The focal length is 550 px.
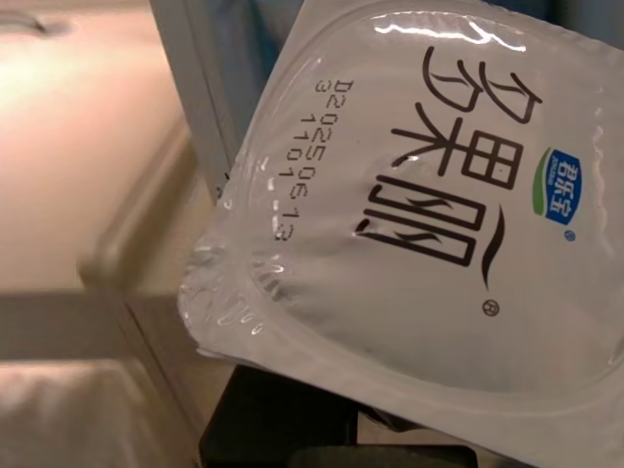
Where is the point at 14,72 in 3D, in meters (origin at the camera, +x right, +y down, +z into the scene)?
(-0.411, -0.227, 0.823)

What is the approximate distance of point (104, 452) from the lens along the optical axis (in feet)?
2.546

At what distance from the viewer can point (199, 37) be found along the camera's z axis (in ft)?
1.218

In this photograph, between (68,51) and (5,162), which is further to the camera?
(68,51)

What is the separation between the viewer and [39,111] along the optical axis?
0.708 metres

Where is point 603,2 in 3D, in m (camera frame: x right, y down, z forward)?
(0.235, -0.188, 0.412)

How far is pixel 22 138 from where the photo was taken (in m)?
0.655

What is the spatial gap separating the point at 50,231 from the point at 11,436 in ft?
1.438

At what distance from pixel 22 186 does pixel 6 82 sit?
304mm

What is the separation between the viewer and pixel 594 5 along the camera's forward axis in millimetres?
424

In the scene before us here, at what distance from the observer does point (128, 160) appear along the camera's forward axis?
0.586m

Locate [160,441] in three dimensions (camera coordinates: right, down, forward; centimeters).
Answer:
(-19.6, 27.1, 76.5)

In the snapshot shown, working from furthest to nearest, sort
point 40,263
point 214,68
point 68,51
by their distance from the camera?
1. point 68,51
2. point 40,263
3. point 214,68

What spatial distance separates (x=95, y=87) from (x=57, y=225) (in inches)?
11.68

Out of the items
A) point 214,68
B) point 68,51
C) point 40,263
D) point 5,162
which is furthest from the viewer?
point 68,51

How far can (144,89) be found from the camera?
2.365 ft

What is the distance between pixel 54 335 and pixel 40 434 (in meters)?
0.384

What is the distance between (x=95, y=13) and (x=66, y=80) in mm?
281

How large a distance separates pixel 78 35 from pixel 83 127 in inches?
13.27

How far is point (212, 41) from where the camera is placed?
0.379 metres

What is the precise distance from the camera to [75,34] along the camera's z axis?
3.030 ft
